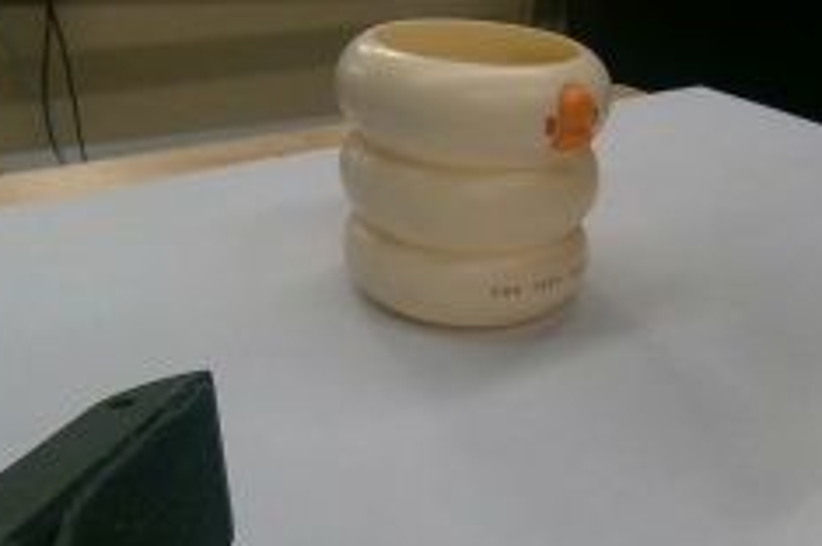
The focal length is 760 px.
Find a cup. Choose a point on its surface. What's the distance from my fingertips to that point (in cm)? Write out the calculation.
Where the fingertips would meet: pixel (589, 398), depth ~ 11.2 cm
Cup: pixel (473, 96), depth ~ 24.8 cm
Ahead = object depth - fingertip depth = 24.8 - 11.2 = 13.6 cm
Right of the fingertips ~ -2.5 cm
Down from the fingertips ~ -9.6 cm
Straight-line distance = sqrt(ahead**2 + right**2 + down**2) = sqrt(13.6**2 + (-2.5)**2 + (-9.6)**2) = 16.8 cm
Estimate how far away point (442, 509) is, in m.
0.221
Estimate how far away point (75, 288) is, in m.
0.305
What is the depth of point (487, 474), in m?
0.235
